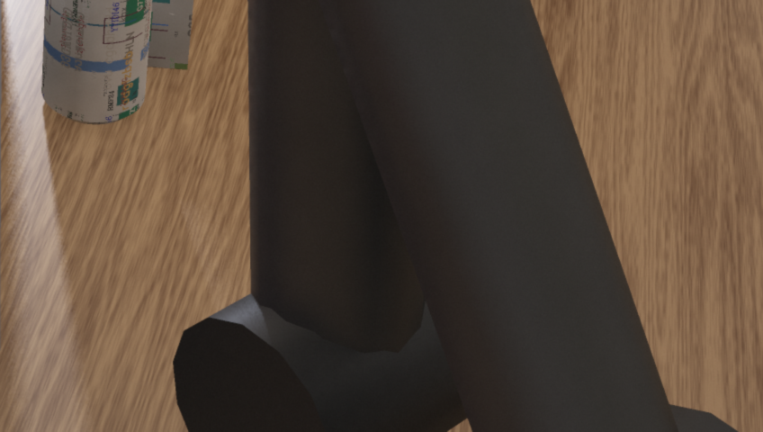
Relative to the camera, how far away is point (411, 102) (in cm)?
79.7

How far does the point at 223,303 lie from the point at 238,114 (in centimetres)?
18.7

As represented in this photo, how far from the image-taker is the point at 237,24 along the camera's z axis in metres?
1.390

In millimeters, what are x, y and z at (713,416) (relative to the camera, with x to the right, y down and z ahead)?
(141, 85, 866)

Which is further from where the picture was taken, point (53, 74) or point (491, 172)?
point (53, 74)

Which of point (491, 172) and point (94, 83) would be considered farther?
point (94, 83)

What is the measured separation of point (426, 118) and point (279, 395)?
17.9 centimetres

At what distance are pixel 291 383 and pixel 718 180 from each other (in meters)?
0.501

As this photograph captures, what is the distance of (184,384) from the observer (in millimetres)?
966

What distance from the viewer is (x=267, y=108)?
870 millimetres

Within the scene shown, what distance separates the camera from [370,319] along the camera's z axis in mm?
913

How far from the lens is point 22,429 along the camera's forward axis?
41.78 inches

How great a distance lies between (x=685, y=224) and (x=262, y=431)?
43.4cm

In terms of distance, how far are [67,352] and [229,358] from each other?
0.208m

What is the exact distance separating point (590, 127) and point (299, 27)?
542mm

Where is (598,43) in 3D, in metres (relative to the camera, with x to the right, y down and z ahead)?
(0.153, -0.122, 1.433)

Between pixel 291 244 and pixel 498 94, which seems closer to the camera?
pixel 498 94

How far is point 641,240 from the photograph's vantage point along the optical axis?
4.135 feet

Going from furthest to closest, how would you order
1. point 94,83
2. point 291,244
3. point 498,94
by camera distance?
point 94,83, point 291,244, point 498,94

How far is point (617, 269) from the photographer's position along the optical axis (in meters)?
0.828

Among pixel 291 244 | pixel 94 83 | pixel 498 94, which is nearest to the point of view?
pixel 498 94

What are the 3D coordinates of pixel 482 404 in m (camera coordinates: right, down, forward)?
(0.041, 0.076, 0.822)

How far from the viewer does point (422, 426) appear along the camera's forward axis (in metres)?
0.950
